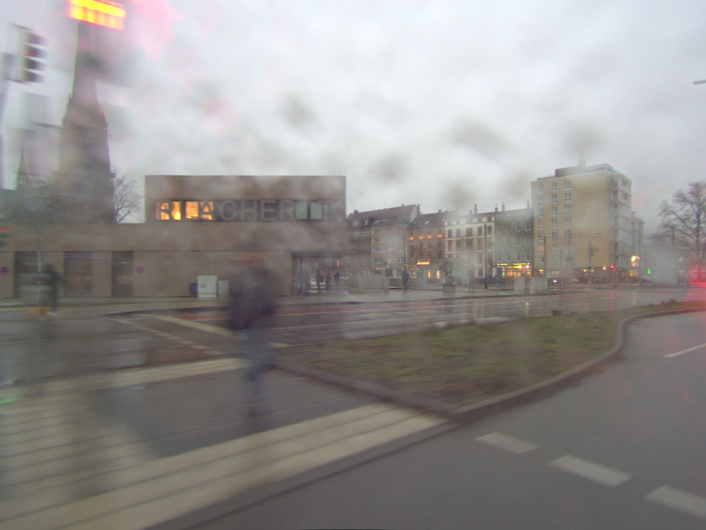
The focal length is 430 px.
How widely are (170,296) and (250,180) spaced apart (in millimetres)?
8807

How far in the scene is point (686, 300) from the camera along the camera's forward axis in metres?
21.0

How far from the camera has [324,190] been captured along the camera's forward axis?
28177mm

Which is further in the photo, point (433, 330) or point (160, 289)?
point (160, 289)

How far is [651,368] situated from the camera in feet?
22.3

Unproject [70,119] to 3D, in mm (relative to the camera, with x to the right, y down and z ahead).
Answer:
(-1804, -889, 2760)

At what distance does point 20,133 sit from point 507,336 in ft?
29.0

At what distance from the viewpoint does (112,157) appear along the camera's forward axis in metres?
2.94

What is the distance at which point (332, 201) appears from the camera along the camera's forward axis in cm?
2846

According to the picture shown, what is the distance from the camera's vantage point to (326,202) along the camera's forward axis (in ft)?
93.4

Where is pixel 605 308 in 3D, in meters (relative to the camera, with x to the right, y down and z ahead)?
(9.83, 1.63, 17.04)

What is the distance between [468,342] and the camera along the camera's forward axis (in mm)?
8220

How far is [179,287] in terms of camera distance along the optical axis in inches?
1086

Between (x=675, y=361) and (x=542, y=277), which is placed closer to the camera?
(x=675, y=361)

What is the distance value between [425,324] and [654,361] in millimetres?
4353

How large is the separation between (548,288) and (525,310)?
2663 cm

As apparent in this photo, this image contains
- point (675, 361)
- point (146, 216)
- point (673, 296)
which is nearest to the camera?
point (675, 361)

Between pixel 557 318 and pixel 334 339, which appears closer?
pixel 334 339

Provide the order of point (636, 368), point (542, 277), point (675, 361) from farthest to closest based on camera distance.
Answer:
point (542, 277) > point (675, 361) > point (636, 368)

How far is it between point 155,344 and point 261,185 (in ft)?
38.9

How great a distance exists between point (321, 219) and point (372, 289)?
35.3 ft

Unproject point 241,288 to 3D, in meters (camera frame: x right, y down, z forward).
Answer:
(-1.20, 0.24, 4.63)

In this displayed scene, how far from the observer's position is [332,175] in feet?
92.6
